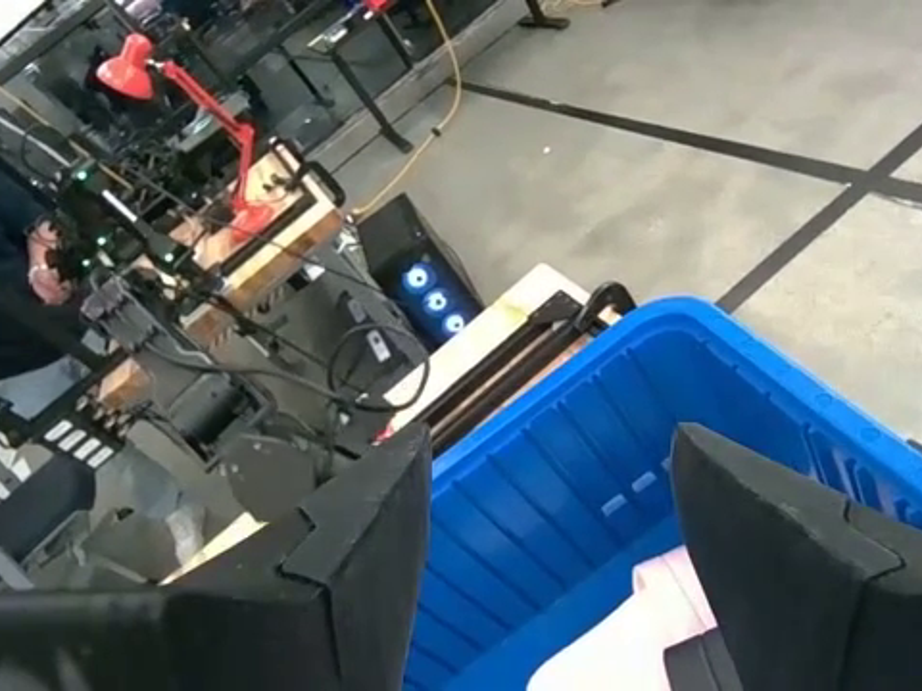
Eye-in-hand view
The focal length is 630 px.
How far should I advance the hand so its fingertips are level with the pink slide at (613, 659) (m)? 0.217 meters
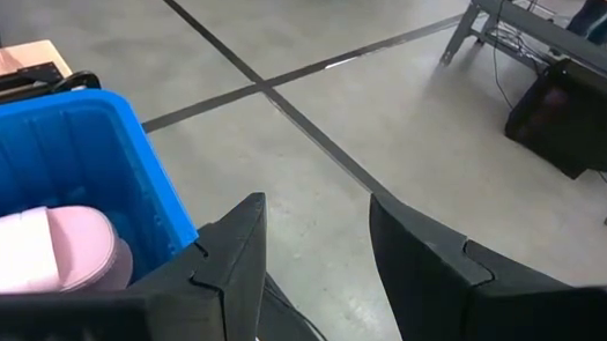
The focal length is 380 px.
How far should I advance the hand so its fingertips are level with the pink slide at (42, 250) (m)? 0.205 meters
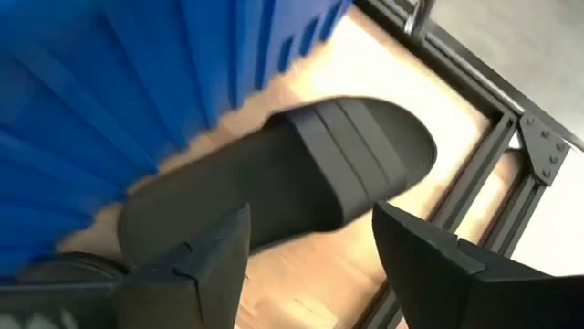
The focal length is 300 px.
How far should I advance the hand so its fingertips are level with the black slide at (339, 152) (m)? 0.117 meters
